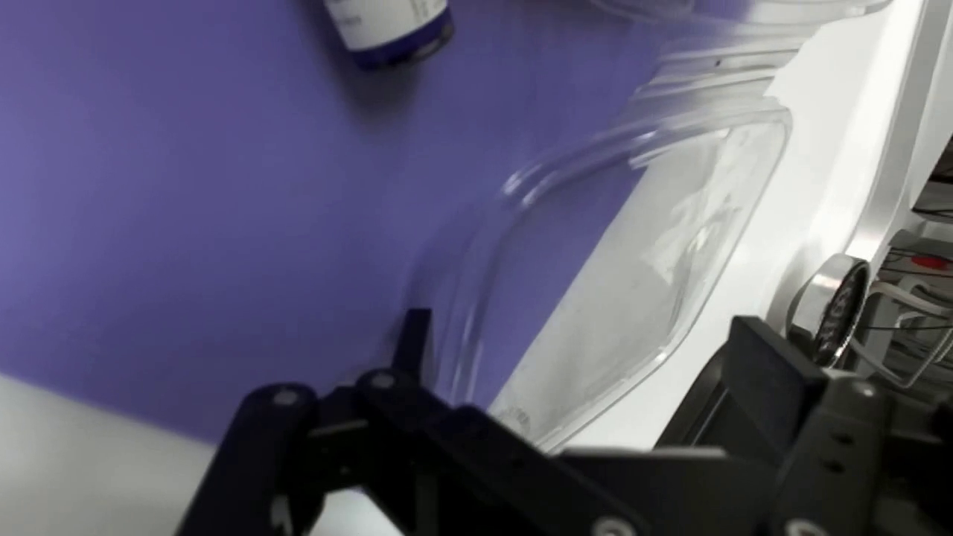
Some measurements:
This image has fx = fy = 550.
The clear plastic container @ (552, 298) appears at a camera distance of 21.1 cm.
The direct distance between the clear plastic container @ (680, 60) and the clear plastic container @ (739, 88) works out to 5.8 cm.
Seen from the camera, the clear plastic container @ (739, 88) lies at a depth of 25.7 cm.
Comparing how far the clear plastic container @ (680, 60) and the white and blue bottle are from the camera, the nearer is the white and blue bottle.
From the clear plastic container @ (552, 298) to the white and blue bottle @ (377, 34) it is 12.7 cm.
